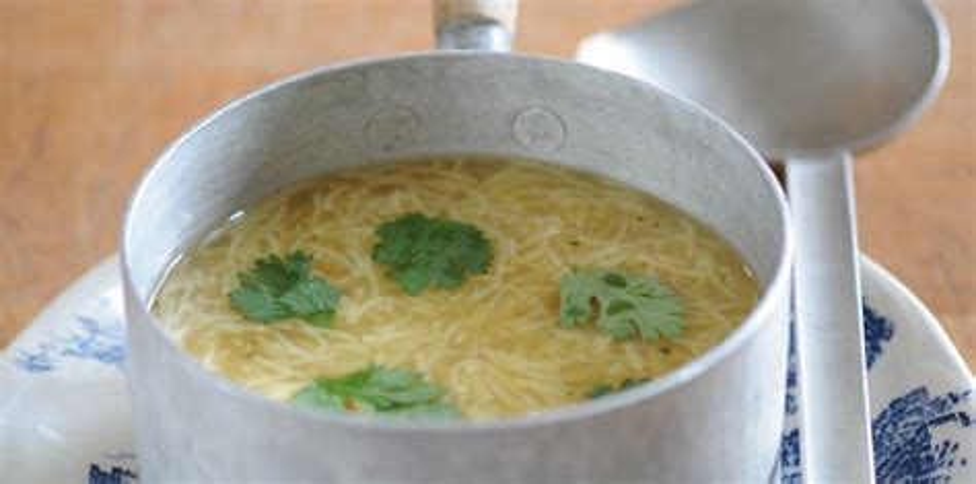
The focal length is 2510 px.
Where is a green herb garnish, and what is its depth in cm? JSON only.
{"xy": [379, 394], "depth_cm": 58.1}
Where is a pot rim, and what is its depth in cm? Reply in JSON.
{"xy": [472, 423], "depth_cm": 51.3}
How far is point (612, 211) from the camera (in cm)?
67.2
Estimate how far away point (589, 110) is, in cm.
65.2
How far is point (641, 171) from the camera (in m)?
0.667
